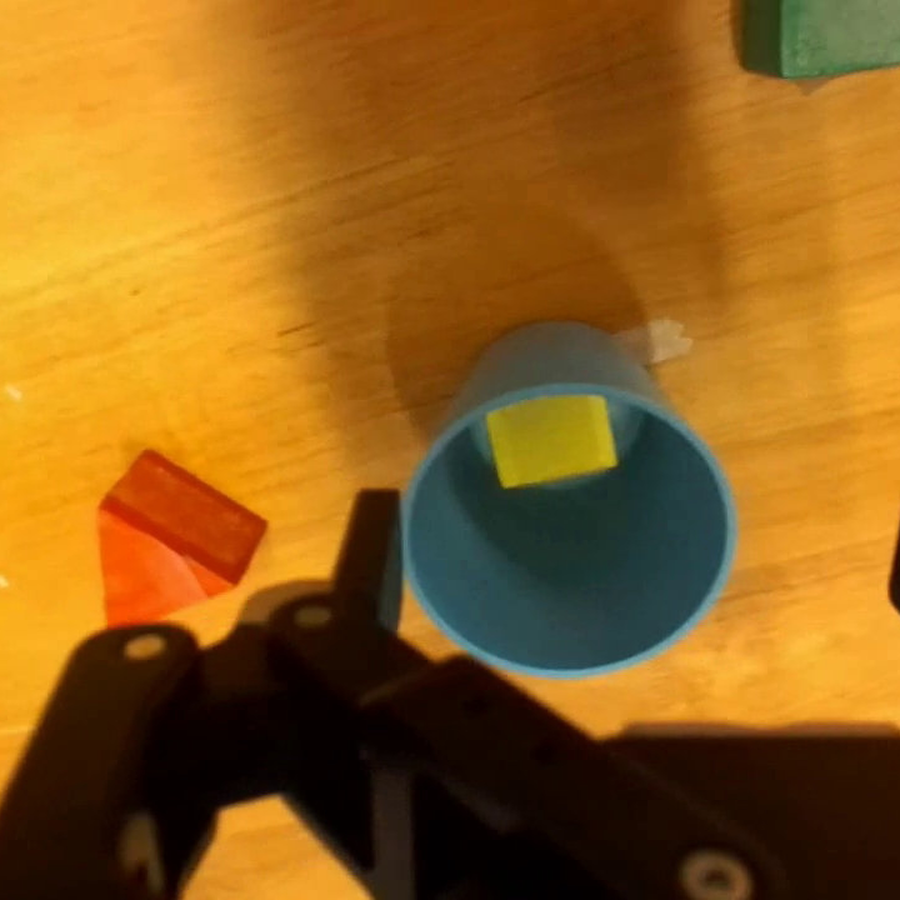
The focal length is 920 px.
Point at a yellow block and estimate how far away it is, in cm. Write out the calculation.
Pixel: (554, 440)
Edge pixels: (492, 452), (612, 426)
Apparent size = √((612 − 492)² + (452 − 426)²) = 123 px
Physical size ≈ 3.3 cm
Depth = focal length × physical size / apparent size = 920 × 3.3 / 123 = 24.7 cm
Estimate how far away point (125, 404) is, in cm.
30.0
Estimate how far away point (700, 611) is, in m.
0.215
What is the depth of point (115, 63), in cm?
25.7
